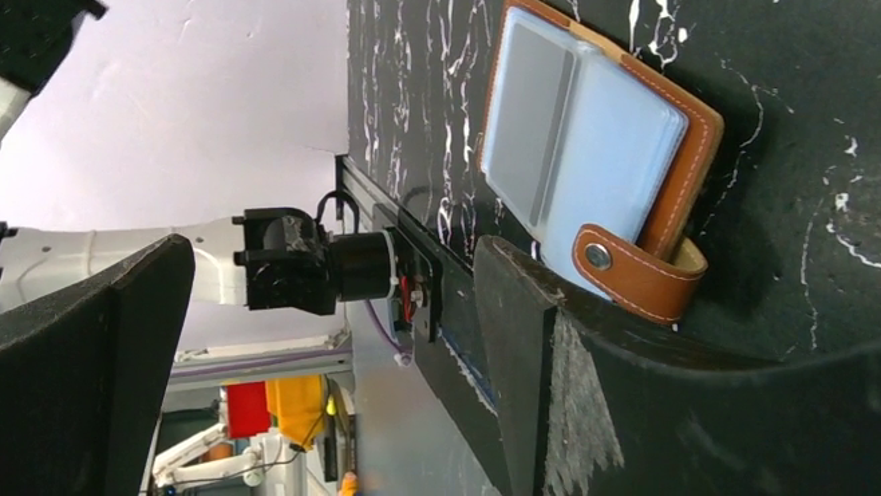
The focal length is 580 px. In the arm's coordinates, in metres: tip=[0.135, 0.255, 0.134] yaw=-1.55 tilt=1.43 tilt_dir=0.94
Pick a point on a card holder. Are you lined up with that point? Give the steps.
Card holder: at (648, 271)
Going straight down, the gripper lands at: (738, 220)
Gap right in the image ≈ -0.004 m
Gap up in the image ≈ -0.016 m
Image right, in the arm's axes = (cos(yaw), sin(yaw)) = (cos(-1.55), sin(-1.55)) = (0.021, -1.000)
Image up, in the arm's axes = (-sin(yaw), cos(yaw)) = (1.000, 0.021)
Move = gap right * image right + gap up * image up = -0.004 * (0.021, -1.000) + (-0.016) * (1.000, 0.021) = (-0.016, 0.004) m
Goal = tip + move = (0.135, 0.255) + (-0.016, 0.004) = (0.119, 0.259) m
Length of the move = sqrt((-0.016)^2 + 0.004^2) = 0.016 m
Lined up (within 0.02 m)? 0.016 < 0.02, so yes
